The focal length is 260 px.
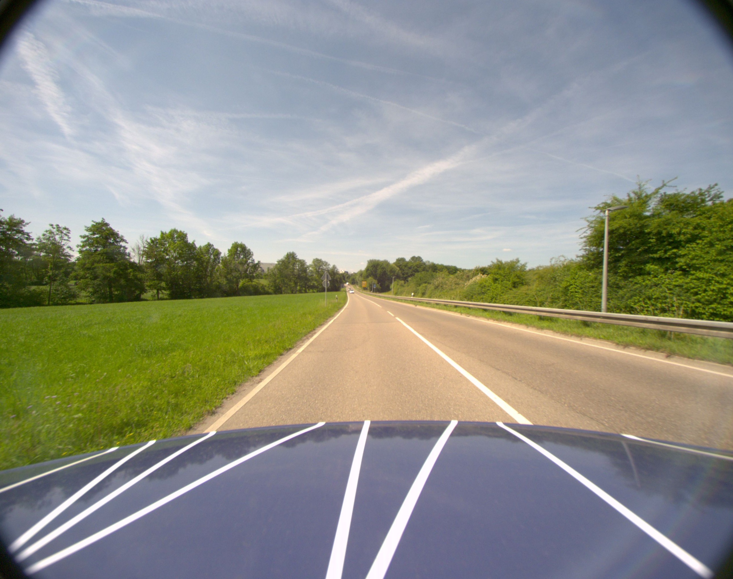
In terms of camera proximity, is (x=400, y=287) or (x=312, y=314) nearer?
(x=312, y=314)

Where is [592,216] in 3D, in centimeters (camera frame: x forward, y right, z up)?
(1145, 1000, 339)

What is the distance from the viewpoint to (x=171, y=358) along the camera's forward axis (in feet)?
19.8

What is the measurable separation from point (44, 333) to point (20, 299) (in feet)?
155

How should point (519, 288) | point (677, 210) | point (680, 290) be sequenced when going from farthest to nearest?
point (519, 288) > point (677, 210) > point (680, 290)

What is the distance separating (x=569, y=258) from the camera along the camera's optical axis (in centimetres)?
1415

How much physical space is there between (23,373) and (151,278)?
67.2 meters

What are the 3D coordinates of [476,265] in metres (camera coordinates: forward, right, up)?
(38.34, 16.20, 3.93)

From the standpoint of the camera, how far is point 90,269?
4848cm

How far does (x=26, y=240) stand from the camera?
3764 cm

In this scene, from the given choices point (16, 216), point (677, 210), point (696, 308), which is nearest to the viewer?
point (696, 308)

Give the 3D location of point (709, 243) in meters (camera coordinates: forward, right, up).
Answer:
(8.50, 11.26, 1.60)

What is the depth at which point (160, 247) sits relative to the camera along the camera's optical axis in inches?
2276

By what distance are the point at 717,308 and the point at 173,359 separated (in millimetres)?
15629

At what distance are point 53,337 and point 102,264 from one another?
5230cm

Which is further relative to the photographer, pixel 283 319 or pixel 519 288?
pixel 519 288

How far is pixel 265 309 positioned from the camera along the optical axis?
20.2 m

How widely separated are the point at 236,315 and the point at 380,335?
9.93m

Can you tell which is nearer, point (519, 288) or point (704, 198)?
point (704, 198)

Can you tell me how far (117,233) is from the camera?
161 ft

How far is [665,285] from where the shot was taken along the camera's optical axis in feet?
31.3

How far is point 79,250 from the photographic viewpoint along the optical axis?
4739cm

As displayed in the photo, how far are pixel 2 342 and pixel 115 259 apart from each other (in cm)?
5841
